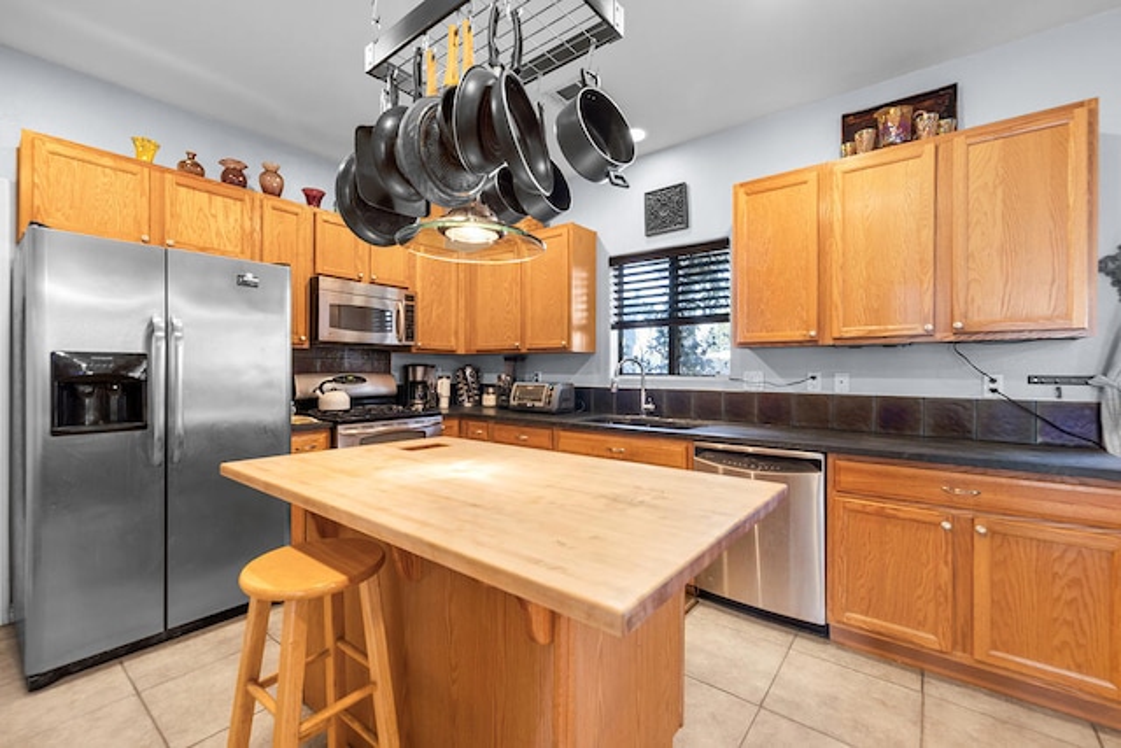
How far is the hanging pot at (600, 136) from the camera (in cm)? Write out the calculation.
Opposite edges: (559, 91), (628, 187)
True span ≈ 31.1 cm
Span in pixels = sqrt((628 - 559)^2 + (187 - 91)^2) = 118 px
Focal length ≈ 500 px
Distance = focal length * true span / span in pixels = 500 * 31.1 / 118 = 131.8 cm
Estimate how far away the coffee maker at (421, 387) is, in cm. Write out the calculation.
Opposite edges: (419, 363), (419, 410)
True span ≈ 38.8 cm
Span in pixels = 410 - 363 = 47 px
Distance = focal length * true span / span in pixels = 500 * 38.8 / 47 = 412.8 cm
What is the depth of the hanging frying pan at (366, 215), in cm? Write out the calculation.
Opposite edges: (335, 179), (398, 241)
True span ≈ 28.6 cm
Span in pixels = sqrt((398 - 335)^2 + (241 - 179)^2) = 88 px
Distance = focal length * true span / span in pixels = 500 * 28.6 / 88 = 162.5 cm
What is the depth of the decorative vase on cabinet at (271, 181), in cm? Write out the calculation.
Opposite edges: (272, 162), (272, 196)
True span ≈ 21.9 cm
Span in pixels = 196 - 162 = 34 px
Distance = focal length * true span / span in pixels = 500 * 21.9 / 34 = 322.1 cm
